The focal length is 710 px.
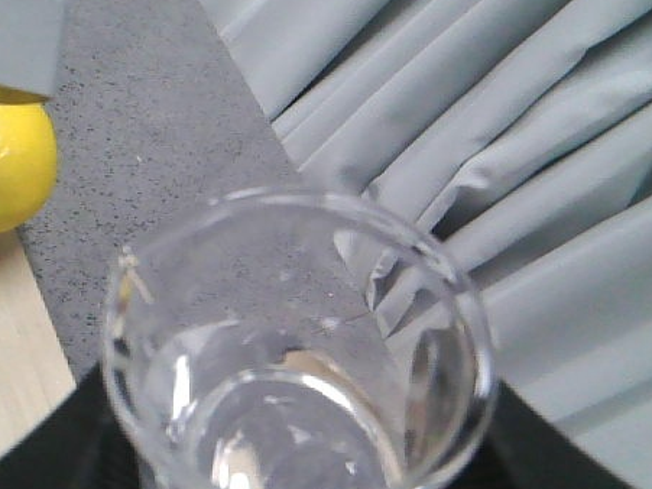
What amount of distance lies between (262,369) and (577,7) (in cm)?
44.7

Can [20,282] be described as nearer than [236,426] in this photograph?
No

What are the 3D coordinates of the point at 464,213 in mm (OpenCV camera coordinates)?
(107, -24, 554)

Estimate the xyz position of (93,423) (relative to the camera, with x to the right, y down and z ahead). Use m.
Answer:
(-0.028, 0.022, 0.087)

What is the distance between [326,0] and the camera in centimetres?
61.0

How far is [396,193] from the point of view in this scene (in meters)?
0.586

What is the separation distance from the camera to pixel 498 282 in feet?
1.820

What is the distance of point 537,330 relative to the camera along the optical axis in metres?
0.551

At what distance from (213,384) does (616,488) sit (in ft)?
0.229

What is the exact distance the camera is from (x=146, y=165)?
0.478 meters

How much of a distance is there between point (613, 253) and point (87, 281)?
1.152 feet

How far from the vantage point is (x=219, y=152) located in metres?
0.558

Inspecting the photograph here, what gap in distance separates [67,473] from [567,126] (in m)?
0.478

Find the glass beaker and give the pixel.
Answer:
(298, 368)

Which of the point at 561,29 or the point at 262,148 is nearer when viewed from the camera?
the point at 561,29

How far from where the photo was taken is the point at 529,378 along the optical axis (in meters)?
0.574

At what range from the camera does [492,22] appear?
0.528 metres

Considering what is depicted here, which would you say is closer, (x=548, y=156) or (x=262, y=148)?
(x=548, y=156)
